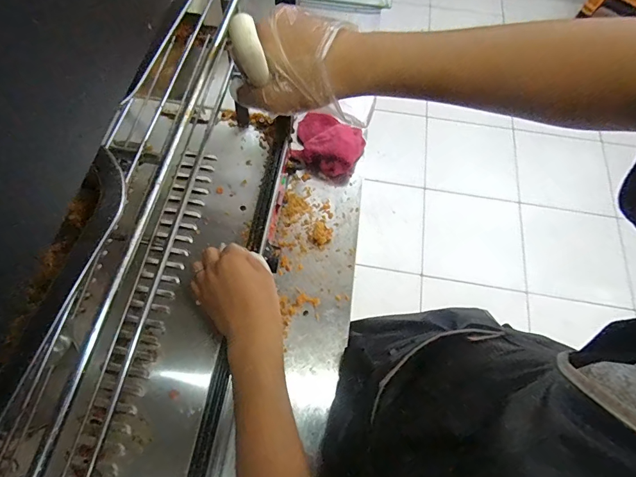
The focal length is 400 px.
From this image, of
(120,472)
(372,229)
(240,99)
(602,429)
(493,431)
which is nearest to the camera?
(602,429)

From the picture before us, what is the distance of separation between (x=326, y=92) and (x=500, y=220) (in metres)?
1.518

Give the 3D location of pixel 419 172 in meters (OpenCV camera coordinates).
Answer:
(0.420, -0.275, 1.714)

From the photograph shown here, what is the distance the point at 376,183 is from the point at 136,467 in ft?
4.544

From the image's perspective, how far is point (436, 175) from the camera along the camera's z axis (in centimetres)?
169.8

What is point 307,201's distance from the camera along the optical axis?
0.713m

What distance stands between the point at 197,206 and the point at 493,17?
2348 millimetres

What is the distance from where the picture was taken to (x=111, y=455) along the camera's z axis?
417 millimetres

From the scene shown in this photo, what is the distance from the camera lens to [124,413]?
0.433m

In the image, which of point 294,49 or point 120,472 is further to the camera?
point 120,472

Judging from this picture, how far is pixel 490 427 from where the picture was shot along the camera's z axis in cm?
25.9

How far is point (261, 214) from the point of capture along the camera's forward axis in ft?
1.817

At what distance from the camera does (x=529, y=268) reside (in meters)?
1.625

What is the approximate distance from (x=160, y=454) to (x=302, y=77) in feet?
1.363

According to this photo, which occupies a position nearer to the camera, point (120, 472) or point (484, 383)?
point (484, 383)

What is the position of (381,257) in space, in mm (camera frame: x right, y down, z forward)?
(241, 73, 1575)

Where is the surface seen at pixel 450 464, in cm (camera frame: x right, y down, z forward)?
(8.4, 14.5, 26.5)

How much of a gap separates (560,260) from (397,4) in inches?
57.70

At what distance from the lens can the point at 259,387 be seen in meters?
0.374

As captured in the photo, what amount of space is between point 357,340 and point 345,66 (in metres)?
0.406

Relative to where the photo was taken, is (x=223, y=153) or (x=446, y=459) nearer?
(x=446, y=459)

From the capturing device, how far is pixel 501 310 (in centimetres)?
152.6

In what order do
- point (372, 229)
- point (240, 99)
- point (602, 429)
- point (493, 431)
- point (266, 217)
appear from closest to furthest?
point (602, 429) < point (493, 431) < point (240, 99) < point (266, 217) < point (372, 229)
